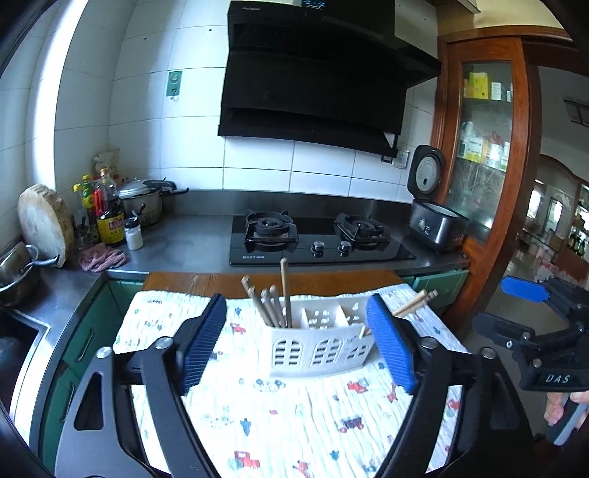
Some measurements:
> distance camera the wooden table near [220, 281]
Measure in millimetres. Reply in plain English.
From the lens, the wooden table near [220, 281] is about 584 millimetres away.
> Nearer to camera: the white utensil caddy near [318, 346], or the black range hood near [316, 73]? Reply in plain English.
In this photo, of the white utensil caddy near [318, 346] and the black range hood near [316, 73], the one closer to the camera is the white utensil caddy.
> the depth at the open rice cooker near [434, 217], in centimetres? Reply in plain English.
The range from the camera to the open rice cooker near [434, 217] is 92.6 centimetres.
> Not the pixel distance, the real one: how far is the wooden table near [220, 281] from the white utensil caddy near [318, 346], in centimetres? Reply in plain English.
Between the wooden table near [220, 281] and the white utensil caddy near [318, 346], the distance is 36.7 centimetres.
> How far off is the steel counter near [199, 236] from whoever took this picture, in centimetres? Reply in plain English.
The distance from the camera to the steel counter near [199, 236] is 83.4 centimetres.
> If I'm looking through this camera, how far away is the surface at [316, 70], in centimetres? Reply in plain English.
Looking through the camera, the surface at [316, 70] is about 79.8 centimetres away.
